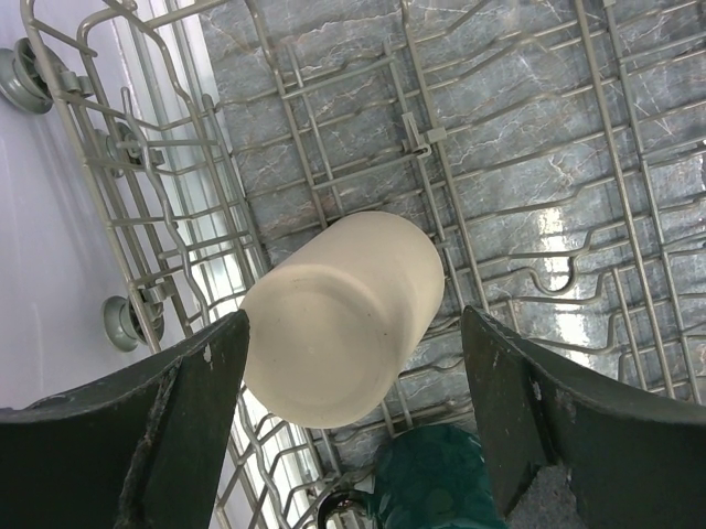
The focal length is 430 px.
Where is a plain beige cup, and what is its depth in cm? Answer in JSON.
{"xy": [339, 316], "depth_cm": 14.7}
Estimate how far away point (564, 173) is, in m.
0.275
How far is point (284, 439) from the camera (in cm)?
30.0
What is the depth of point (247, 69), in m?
0.269
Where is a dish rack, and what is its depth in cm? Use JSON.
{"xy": [503, 165], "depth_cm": 26.1}
